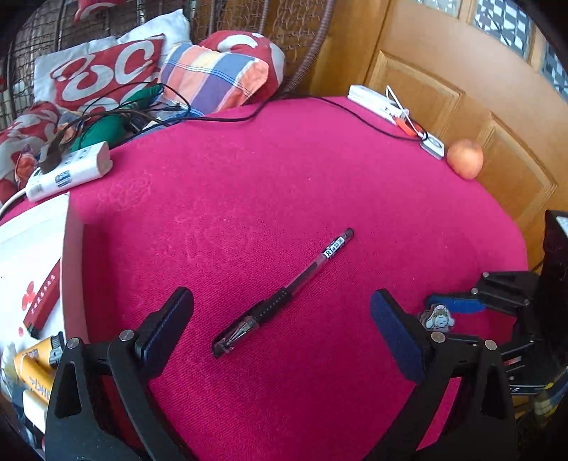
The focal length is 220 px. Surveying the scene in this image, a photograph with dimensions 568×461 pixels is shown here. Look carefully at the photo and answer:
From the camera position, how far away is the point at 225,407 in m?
0.10

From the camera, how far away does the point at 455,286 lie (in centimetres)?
17.4

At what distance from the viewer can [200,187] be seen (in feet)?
0.65

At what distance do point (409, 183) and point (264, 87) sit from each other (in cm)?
27.8

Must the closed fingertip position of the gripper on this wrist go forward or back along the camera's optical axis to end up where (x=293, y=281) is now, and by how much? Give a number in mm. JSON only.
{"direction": "forward", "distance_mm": 21}

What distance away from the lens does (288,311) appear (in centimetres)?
14.2

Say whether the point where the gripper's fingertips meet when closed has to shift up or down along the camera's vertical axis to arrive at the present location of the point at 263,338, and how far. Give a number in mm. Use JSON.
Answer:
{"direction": "down", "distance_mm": 34}

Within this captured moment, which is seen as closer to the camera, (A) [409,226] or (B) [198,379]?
(B) [198,379]

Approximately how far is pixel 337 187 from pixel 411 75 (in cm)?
45.4

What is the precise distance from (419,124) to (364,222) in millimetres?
435

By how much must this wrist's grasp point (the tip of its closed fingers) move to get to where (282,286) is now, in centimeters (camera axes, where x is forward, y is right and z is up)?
(1.4, 0.1, -0.2)

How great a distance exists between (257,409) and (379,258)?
0.507ft

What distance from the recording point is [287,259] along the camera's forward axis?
16.7cm

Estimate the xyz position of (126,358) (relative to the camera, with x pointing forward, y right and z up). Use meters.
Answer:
(0.052, -0.054, -0.044)

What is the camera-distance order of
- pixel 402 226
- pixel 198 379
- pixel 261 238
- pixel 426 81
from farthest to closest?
1. pixel 426 81
2. pixel 402 226
3. pixel 261 238
4. pixel 198 379

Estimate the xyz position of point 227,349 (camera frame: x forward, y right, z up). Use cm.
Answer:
(11.4, -3.2, -6.9)

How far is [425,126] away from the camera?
41.5 cm

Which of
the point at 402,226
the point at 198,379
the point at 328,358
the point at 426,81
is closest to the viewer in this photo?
the point at 198,379

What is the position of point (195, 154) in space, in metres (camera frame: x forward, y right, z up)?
(0.228, -0.099, 0.090)

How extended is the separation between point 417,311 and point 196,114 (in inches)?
16.50

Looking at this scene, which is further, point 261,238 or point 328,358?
point 261,238

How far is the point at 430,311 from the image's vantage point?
13.9 centimetres

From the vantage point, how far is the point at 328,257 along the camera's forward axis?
165mm

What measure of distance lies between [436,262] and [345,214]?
0.382ft

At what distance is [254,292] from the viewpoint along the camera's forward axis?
0.482 ft

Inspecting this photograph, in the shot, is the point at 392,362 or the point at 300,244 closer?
the point at 392,362

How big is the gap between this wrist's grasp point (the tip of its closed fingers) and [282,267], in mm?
32
